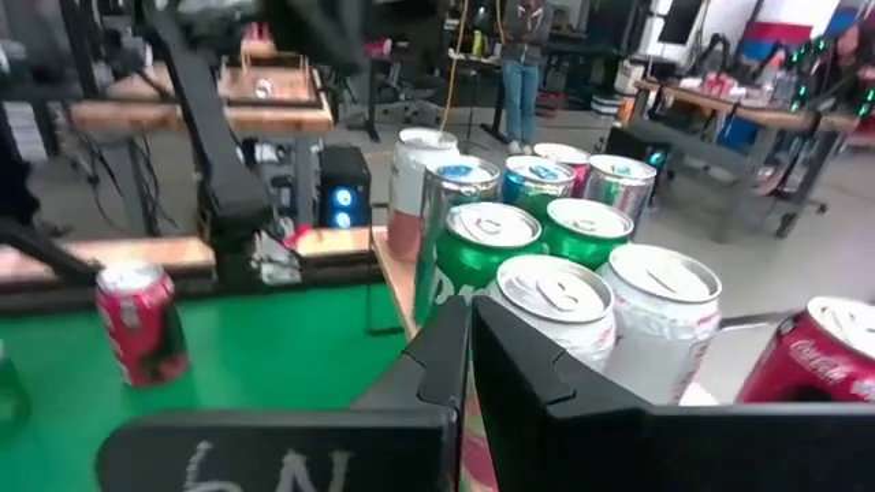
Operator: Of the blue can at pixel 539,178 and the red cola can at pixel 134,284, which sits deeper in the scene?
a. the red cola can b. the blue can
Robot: a
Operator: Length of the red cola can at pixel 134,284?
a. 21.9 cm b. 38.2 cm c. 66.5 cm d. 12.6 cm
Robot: d
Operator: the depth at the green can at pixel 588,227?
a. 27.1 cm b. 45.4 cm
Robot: a
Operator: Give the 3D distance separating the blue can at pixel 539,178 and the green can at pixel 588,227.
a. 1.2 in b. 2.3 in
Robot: b
